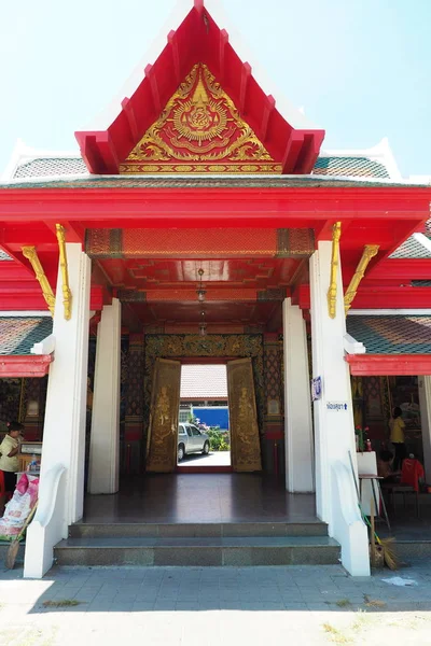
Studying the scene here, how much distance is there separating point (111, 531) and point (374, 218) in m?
4.20

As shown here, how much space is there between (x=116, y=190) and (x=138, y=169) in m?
1.20

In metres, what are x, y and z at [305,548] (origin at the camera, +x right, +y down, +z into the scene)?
(0.85, 2.15, 4.74)

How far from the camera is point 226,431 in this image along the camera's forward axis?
77.3 feet

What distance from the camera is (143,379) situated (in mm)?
10531

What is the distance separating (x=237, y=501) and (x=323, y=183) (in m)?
4.17

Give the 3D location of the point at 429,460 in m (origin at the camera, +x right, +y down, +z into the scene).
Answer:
(3.41, 2.19, 7.96)

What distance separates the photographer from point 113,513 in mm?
5758

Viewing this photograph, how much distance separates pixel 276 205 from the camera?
5.11m

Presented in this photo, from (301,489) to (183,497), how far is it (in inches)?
66.8

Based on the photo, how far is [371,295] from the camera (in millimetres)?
7023

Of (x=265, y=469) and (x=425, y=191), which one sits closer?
(x=425, y=191)

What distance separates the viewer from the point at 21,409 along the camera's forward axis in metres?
9.86

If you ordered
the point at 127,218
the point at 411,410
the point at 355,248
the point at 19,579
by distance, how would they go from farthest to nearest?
the point at 411,410, the point at 355,248, the point at 127,218, the point at 19,579

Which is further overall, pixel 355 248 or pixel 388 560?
pixel 355 248

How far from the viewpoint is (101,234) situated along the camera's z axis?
572 centimetres

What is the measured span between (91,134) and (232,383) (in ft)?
21.2

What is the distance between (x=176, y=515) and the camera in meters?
5.65

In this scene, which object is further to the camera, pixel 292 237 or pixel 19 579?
pixel 292 237

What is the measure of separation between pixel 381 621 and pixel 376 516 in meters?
2.46

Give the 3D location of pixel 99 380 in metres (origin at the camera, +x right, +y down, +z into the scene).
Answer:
(-1.74, 0.87, 7.49)

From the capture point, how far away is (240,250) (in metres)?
5.67

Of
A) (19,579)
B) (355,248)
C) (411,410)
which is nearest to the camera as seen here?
(19,579)
